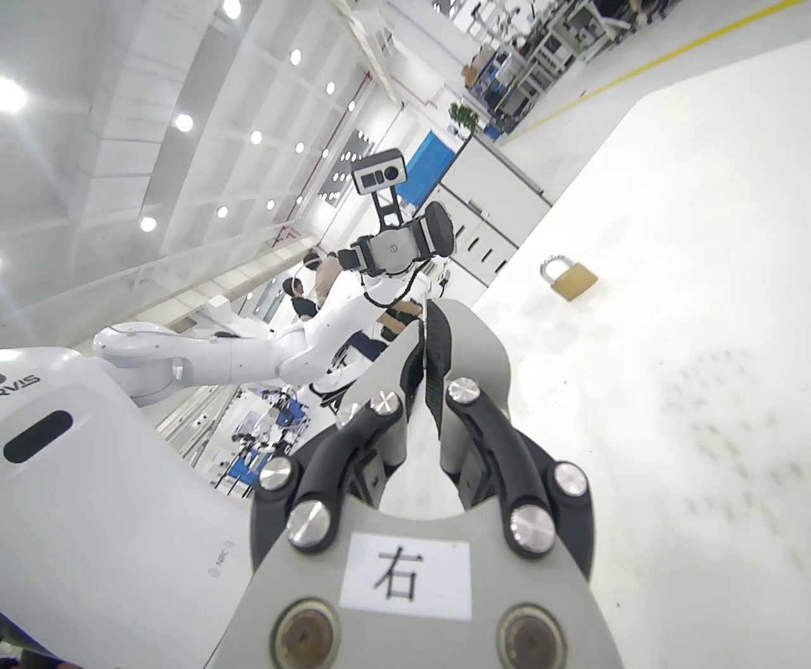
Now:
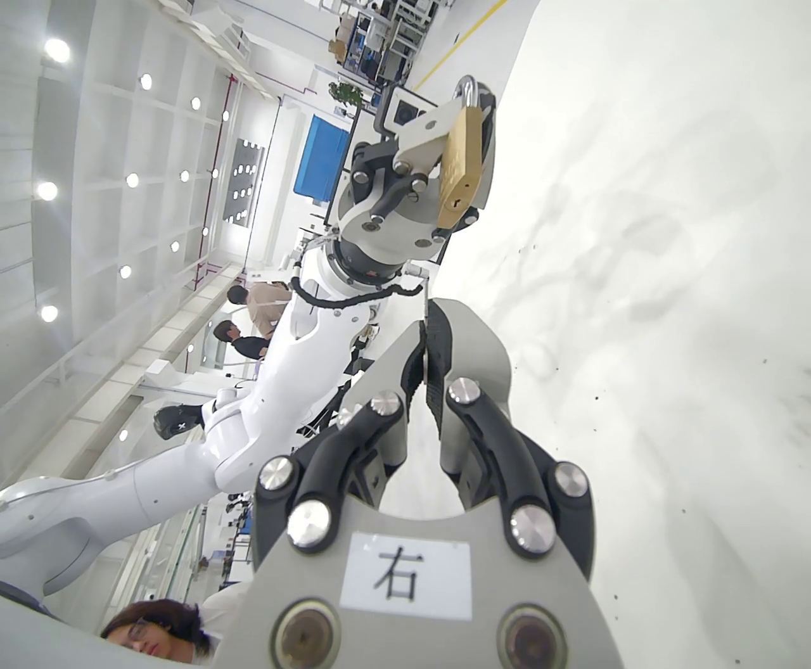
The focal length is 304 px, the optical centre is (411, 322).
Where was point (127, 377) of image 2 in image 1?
[190, 300]
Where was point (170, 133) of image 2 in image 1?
[300, 108]
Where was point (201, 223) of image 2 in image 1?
[299, 192]
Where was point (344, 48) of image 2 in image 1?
[476, 75]
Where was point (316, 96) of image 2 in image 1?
[435, 111]
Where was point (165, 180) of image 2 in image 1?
[282, 145]
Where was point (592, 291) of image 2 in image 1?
[589, 315]
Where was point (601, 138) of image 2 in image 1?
[635, 215]
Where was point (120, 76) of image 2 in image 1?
[275, 45]
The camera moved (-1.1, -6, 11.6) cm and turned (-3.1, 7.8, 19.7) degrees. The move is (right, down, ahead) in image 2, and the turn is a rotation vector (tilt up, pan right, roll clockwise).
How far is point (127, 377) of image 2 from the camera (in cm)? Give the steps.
Match in image 1: (190, 300)
Lens distortion: too large to triangulate
Depth ≈ 429.0 cm
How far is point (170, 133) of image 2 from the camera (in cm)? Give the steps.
Match in image 1: (300, 108)
Lens distortion: too large to triangulate
Depth ≈ 411.5 cm
